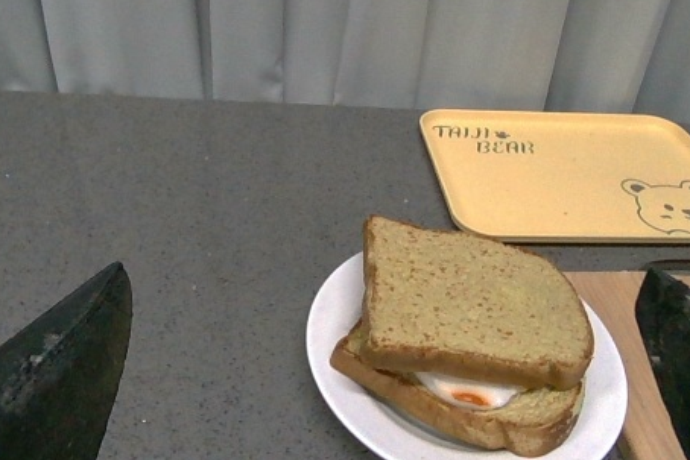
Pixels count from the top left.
Input: In camera terms, does the TCP go up or down to point at the plate located at (400, 439)?
Output: down
Input: Along the line the hand is pointing, how far ahead of the fingertips does the plate located at (400, 439) lie?
Output: approximately 5.5 inches
Input: You're trying to reach the plate located at (400, 439). Move left or right?
Output: right
